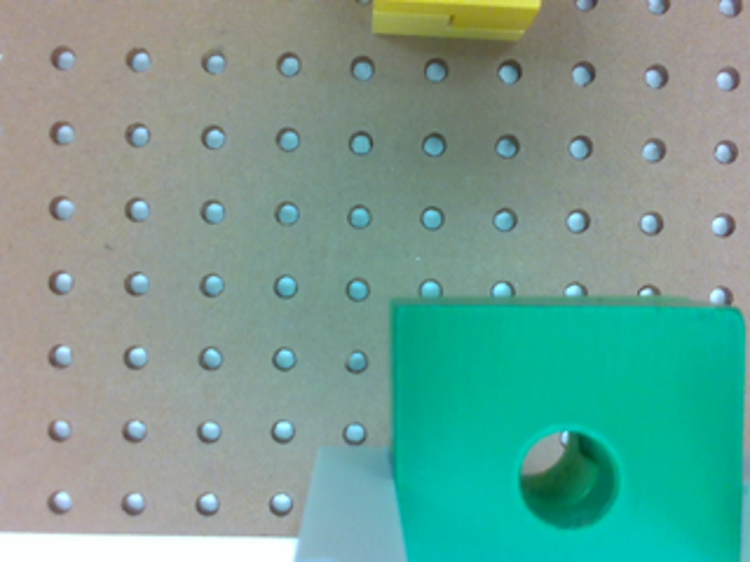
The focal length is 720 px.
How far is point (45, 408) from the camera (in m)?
0.248
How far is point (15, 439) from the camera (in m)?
0.248
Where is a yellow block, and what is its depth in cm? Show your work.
Position in the image: (500, 19)
Edge pixels: (373, 19), (533, 19)
Apparent size = 533 − 373 = 160 px
Actual size ≈ 5.0 cm
Distance = focal length × actual size / apparent size = 720 × 5.0 / 160 = 22.5 cm
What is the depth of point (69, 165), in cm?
24.5
